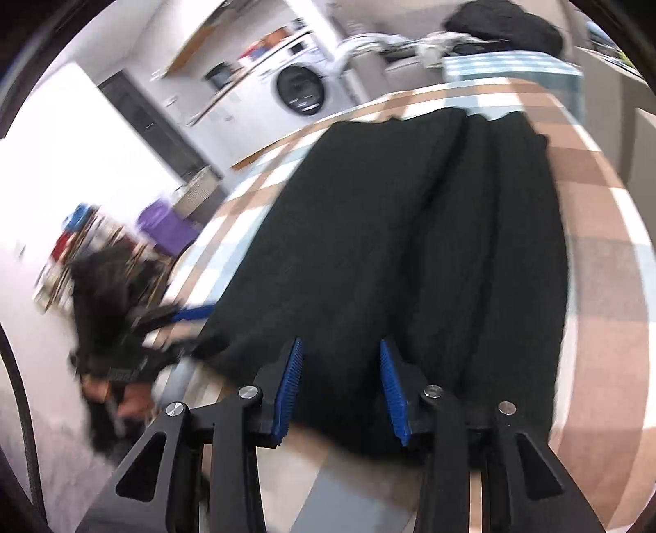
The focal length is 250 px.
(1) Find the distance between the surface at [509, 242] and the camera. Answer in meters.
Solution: 0.134 metres, roughly.
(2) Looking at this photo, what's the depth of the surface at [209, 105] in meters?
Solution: Roughly 2.303 metres from the viewpoint.
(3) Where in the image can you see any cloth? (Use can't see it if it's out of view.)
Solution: [410, 246]
